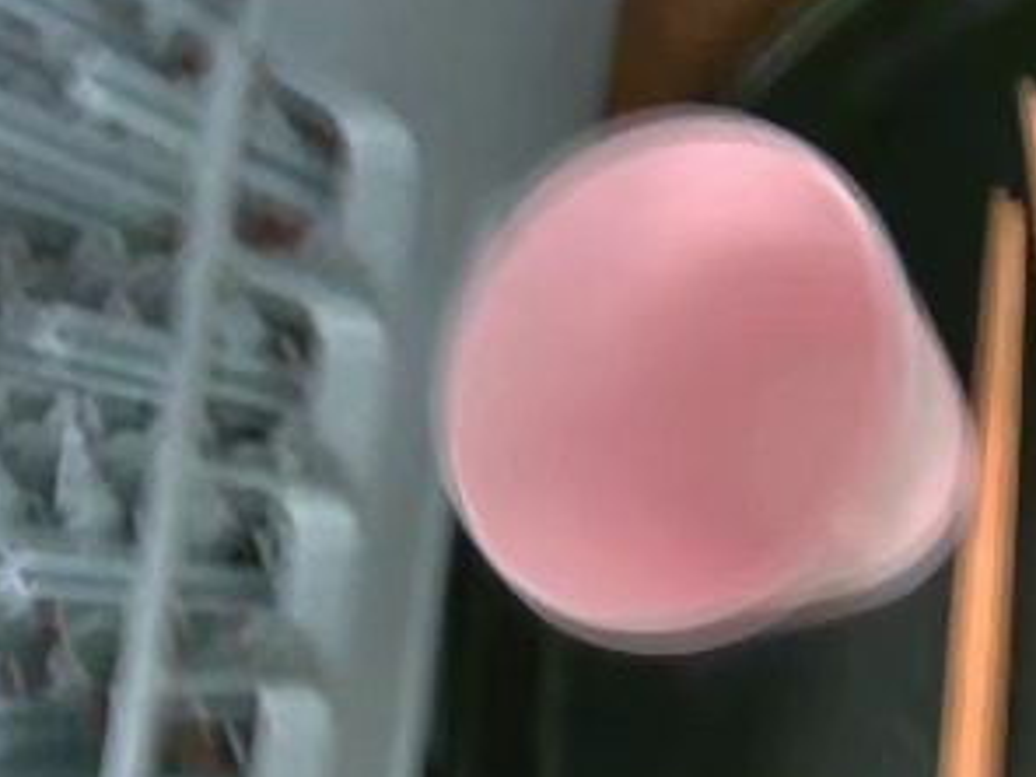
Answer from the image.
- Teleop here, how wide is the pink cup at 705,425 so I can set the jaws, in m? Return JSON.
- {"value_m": 0.077}
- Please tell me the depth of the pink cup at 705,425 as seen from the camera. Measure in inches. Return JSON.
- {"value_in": 6.7}
